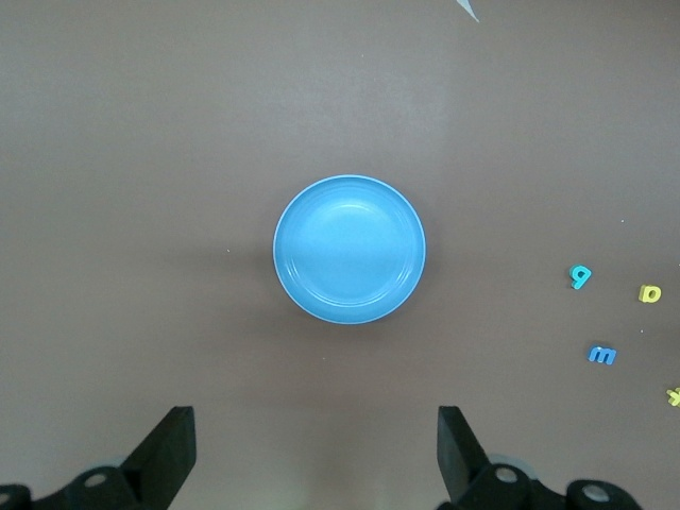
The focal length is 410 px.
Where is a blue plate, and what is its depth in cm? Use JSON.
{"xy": [350, 250], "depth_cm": 55.4}
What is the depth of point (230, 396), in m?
0.602
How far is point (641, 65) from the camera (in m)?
0.518
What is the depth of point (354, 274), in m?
0.561
